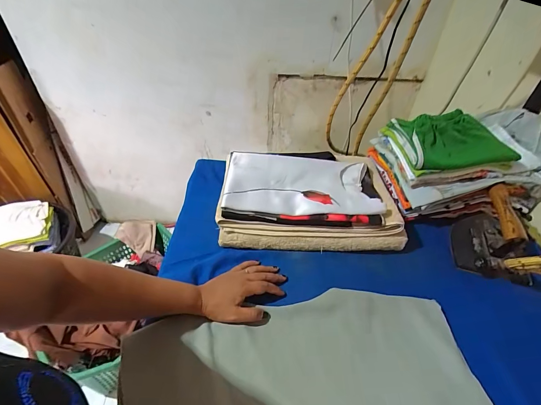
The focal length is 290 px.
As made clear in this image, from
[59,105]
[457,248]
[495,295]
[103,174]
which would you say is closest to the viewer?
[495,295]

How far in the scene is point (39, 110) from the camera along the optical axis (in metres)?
1.408

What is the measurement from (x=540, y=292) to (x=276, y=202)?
0.523 m

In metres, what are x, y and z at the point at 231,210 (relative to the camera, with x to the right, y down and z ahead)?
(-0.076, 0.015, 0.568)

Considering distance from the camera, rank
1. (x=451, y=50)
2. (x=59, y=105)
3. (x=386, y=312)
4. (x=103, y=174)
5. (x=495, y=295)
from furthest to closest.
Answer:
(x=103, y=174) > (x=59, y=105) > (x=451, y=50) > (x=495, y=295) > (x=386, y=312)

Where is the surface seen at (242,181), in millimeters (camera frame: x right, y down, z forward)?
(-61, -45, 632)

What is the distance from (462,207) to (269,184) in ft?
1.494

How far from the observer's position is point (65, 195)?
1498 millimetres

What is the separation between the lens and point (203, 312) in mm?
460

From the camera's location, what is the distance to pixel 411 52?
1.120 metres

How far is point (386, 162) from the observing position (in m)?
0.722

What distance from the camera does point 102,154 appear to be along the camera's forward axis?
1.573 meters

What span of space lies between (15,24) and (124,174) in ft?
2.514

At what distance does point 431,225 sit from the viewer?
68.3 centimetres

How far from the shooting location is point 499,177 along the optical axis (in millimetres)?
620

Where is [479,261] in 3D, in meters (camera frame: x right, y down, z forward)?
(0.396, 0.111, 0.549)

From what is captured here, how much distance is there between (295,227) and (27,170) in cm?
153.3

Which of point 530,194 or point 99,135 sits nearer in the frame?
point 530,194

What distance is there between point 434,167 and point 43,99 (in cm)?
168.3

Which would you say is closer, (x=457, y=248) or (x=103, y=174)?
(x=457, y=248)

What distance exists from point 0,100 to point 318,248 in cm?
147.4

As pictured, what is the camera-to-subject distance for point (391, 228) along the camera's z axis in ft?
1.902

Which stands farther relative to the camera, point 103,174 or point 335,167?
point 103,174
